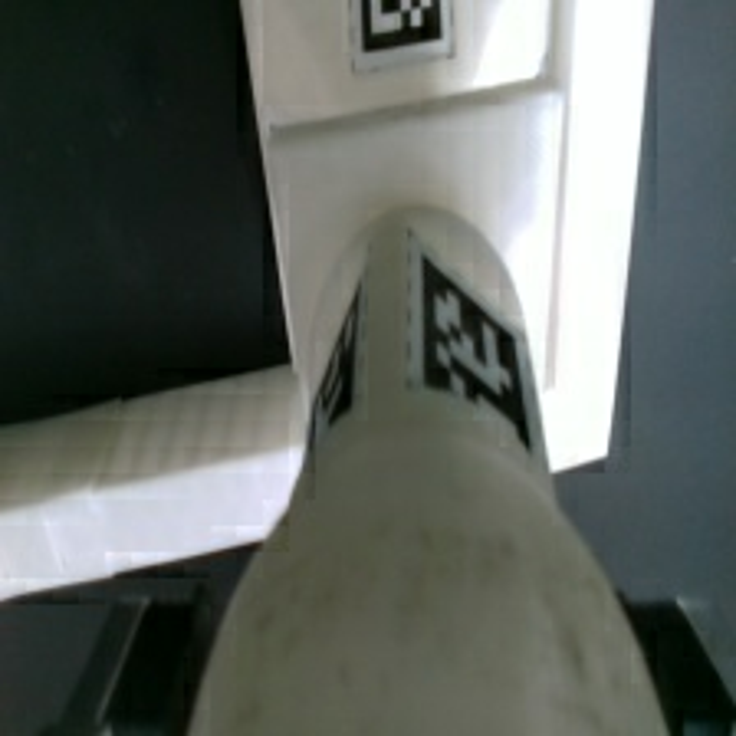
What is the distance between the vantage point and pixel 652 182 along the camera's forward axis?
182 mm

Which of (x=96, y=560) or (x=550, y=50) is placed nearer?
(x=550, y=50)

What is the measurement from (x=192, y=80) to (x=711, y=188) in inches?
7.00

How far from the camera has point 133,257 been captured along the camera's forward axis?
179 mm

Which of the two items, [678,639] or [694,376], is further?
[694,376]

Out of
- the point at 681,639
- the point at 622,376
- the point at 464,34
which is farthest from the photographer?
the point at 622,376

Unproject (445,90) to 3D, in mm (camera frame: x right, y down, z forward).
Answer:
(19, -41, 139)

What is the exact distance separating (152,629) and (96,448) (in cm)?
10.2

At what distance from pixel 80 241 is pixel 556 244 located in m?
0.155

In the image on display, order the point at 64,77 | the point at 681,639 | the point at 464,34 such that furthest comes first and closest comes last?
1. the point at 64,77
2. the point at 464,34
3. the point at 681,639

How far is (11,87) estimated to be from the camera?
160mm

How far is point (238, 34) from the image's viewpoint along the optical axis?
0.159m

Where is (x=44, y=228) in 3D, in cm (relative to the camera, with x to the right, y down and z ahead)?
(-11.0, -2.5, 17.4)

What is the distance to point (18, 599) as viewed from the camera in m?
0.222

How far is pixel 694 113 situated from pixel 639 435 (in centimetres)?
7.6

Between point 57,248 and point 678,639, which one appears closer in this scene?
point 678,639

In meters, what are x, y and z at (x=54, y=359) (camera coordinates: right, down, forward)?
(-0.115, 0.000, 0.189)

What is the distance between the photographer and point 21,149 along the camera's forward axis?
165 millimetres

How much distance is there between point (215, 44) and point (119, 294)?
0.204ft

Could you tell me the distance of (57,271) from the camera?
0.179 metres

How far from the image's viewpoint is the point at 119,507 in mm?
171

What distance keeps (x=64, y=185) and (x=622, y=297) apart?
7.02 inches

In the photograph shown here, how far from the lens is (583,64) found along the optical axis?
136 millimetres
